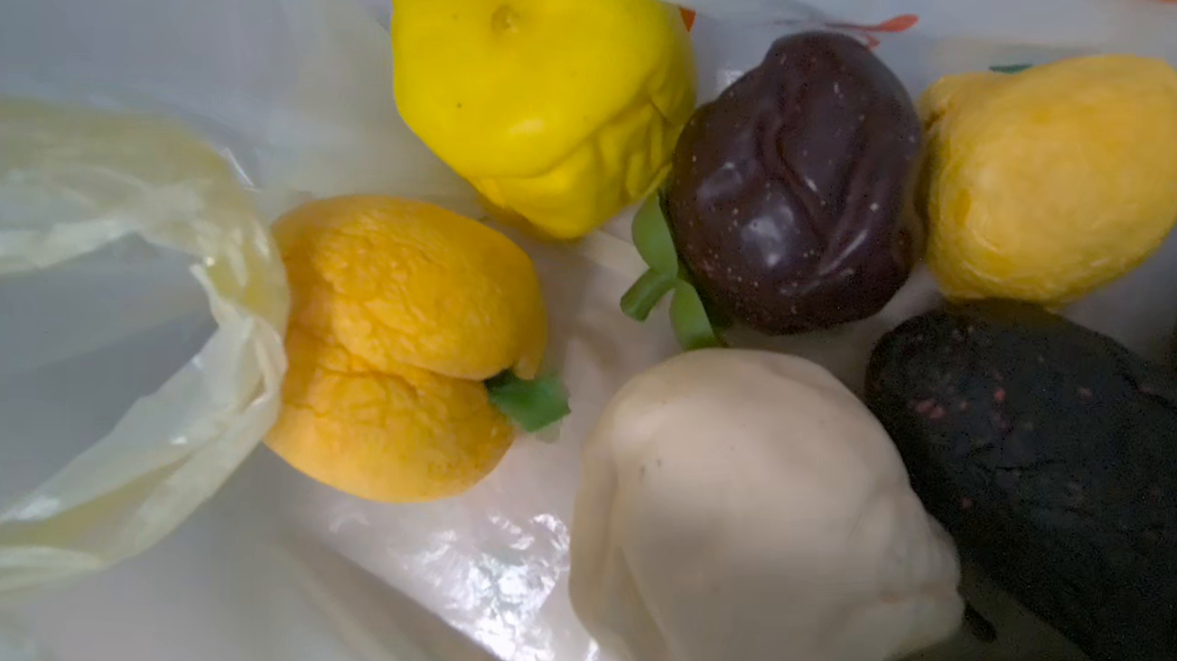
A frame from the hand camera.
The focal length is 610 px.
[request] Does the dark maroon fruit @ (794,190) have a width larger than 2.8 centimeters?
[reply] Yes.
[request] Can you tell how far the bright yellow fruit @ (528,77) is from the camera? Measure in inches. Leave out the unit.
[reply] 4.6
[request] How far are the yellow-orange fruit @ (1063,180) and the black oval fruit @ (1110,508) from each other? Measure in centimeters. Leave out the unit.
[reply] 5.9
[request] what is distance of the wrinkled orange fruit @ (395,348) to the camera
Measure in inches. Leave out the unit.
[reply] 4.9
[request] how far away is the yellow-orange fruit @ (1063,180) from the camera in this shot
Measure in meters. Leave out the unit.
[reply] 0.121
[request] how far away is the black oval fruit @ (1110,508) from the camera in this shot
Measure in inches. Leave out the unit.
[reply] 4.3
